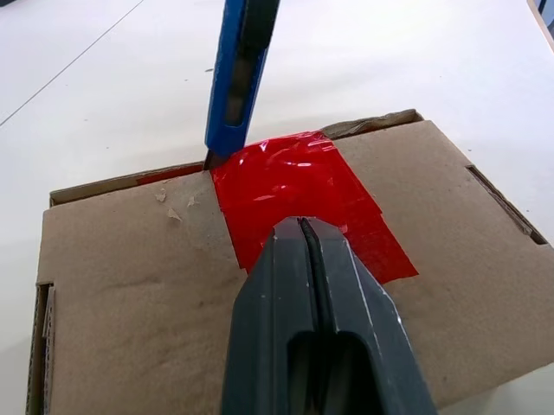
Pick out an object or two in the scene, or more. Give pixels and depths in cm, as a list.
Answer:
- red tape [304, 186]: 11.5 cm

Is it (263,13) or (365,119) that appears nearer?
(263,13)

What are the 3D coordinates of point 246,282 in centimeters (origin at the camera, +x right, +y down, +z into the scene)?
(-0.6, 1.6, 7.4)

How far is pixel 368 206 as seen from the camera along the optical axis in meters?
0.115

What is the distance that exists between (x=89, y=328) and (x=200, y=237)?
3.9cm

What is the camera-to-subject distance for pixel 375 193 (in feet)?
0.391

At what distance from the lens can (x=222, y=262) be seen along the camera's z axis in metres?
0.103

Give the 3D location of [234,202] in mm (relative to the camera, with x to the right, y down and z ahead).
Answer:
(-14, -2, 112)

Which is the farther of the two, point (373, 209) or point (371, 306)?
point (373, 209)

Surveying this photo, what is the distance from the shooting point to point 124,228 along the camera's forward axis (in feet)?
0.363

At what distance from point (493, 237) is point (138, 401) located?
0.368 feet

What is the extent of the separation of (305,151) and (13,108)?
0.255 metres

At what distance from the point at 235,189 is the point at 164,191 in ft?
0.087

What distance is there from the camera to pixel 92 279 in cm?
9.9

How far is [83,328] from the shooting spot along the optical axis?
90mm

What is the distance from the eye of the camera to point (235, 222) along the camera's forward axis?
0.109 m

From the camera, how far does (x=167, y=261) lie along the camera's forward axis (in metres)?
0.104

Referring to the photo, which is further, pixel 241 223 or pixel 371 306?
pixel 241 223
